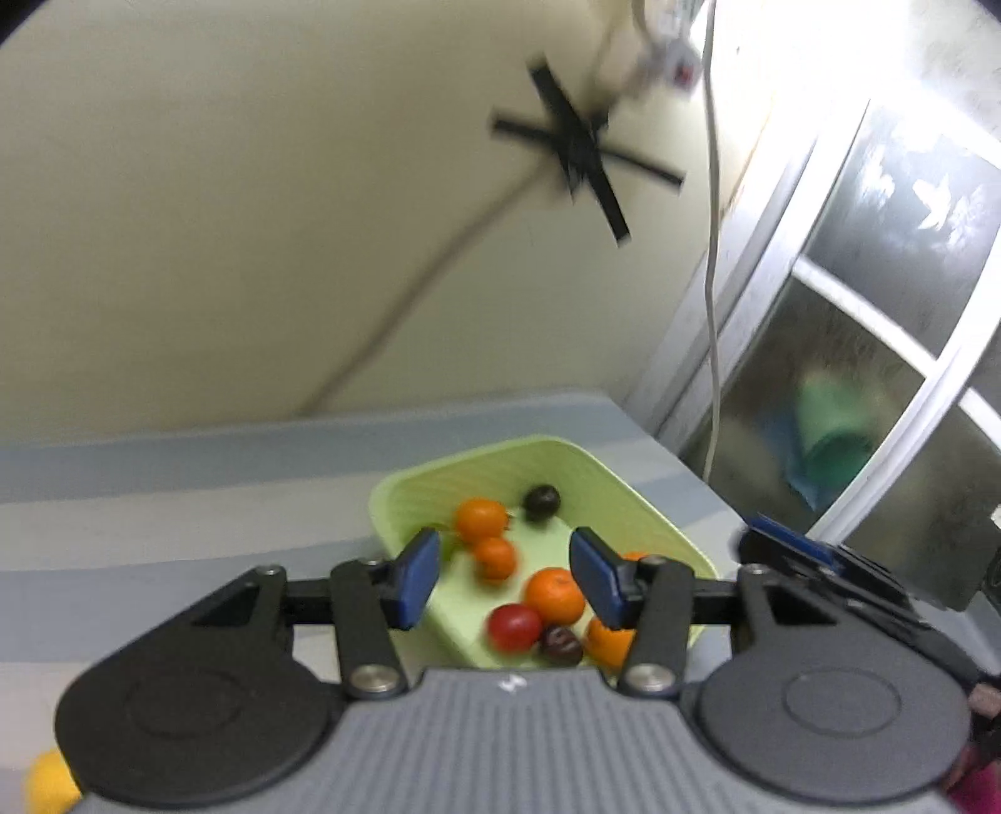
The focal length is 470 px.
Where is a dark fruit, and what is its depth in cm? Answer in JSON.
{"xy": [540, 504], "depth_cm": 33.3}
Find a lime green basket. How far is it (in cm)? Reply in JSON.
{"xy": [422, 496], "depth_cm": 28.0}
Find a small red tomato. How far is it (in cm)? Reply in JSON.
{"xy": [512, 625], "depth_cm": 23.5}
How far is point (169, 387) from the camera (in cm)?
27.9
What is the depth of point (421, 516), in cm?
28.4
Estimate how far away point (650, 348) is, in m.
0.600
